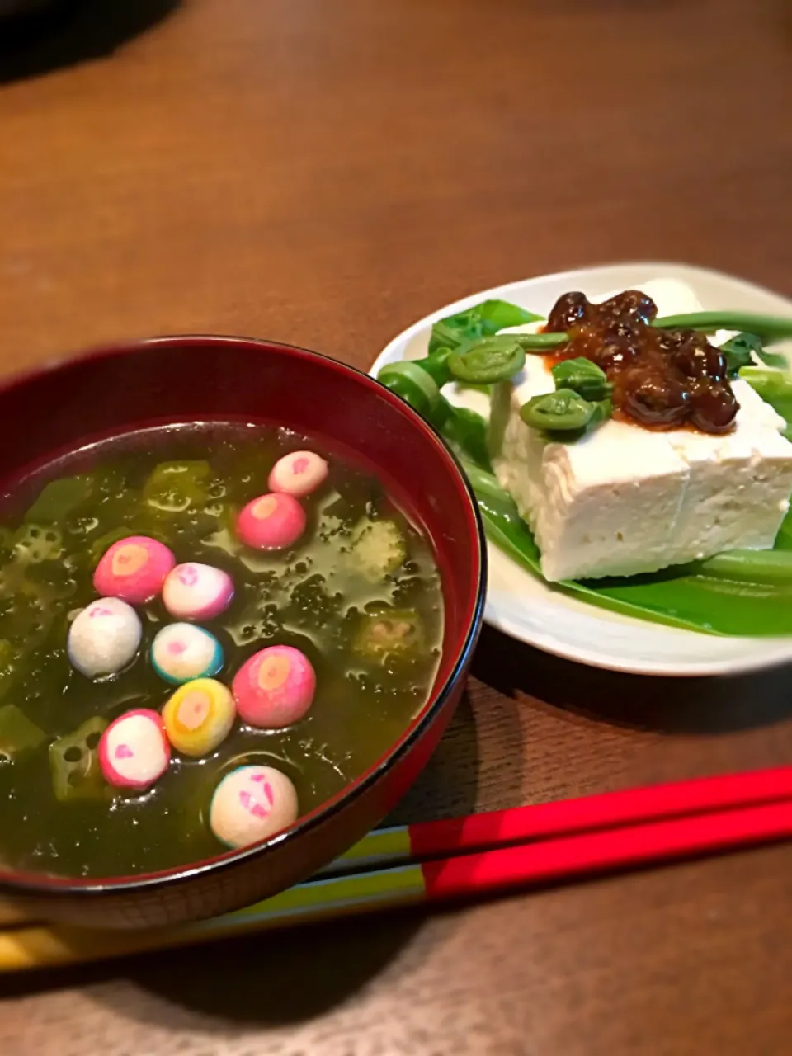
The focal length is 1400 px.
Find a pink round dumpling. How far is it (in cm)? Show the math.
Location: (252, 806)
Endpoints: (211, 828), (291, 784)
Span in the image = √((291 - 211)² + (828 - 784)²) = 91 px
Actual span ≈ 1.8 cm
Distance from the camera = focal length · actual span / span in the image = 1400 · 1.8 / 91 = 27.7 cm
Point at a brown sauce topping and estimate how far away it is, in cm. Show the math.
Location: (647, 361)
Endpoints: (555, 302), (733, 418)
Span in the image = √((733 - 555)² + (418 - 302)²) = 212 px
Actual span ≈ 5.8 cm
Distance from the camera = focal length · actual span / span in the image = 1400 · 5.8 / 212 = 38.3 cm
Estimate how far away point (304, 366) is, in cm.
34.6
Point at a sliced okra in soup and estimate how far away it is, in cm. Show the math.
Location: (78, 764)
Endpoints: (72, 799), (87, 719)
Span in the image = √((87 - 72)² + (799 - 719)²) = 81 px
Actual span ≈ 1.7 cm
Distance from the camera = focal length · actual span / span in the image = 1400 · 1.7 / 81 = 29.4 cm
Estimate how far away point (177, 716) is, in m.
0.30
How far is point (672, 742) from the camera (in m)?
0.35
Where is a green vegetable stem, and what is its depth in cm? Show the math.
Location: (487, 360)
Endpoints: (449, 366), (524, 353)
Span in the image = √((524 - 449)² + (366 - 353)²) = 76 px
Actual span ≈ 2.1 cm
Distance from the camera = focal length · actual span / span in the image = 1400 · 2.1 / 76 = 38.7 cm
